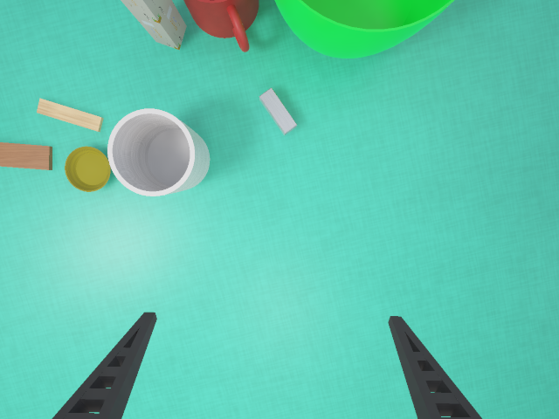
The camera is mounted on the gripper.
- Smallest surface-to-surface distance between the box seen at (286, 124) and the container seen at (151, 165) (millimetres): 88 millimetres
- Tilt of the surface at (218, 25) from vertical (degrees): 1 deg
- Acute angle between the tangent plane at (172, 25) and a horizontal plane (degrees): 90 deg
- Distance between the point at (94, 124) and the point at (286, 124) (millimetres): 242 millimetres
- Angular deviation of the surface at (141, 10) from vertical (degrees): 0 deg
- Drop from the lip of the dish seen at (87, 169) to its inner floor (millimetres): 9 millimetres
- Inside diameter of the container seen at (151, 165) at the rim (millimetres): 78 millimetres
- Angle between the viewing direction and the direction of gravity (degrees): 6 deg
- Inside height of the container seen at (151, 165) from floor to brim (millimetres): 81 millimetres
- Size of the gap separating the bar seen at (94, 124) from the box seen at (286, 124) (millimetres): 201 millimetres
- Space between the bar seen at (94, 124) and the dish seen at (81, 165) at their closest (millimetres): 22 millimetres
